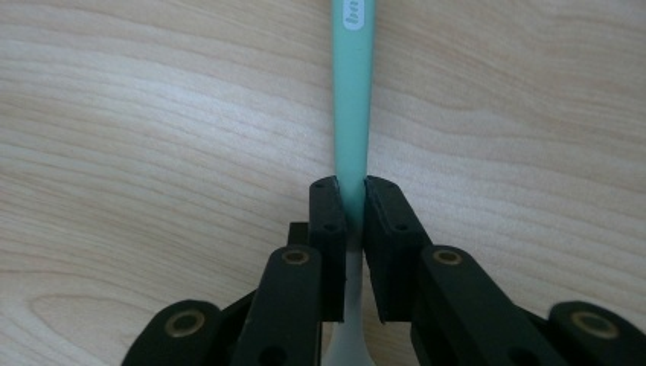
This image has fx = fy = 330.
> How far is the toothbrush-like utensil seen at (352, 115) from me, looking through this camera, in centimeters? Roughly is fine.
Depth: 9 centimeters.
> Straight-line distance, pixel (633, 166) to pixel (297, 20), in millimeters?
Looks like 146 millimeters.
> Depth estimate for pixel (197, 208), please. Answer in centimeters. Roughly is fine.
About 13 centimeters.
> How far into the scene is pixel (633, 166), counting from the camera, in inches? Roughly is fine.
That's 5 inches.
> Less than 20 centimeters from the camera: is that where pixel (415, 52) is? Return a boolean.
True
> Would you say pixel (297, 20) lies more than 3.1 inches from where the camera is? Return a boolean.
True
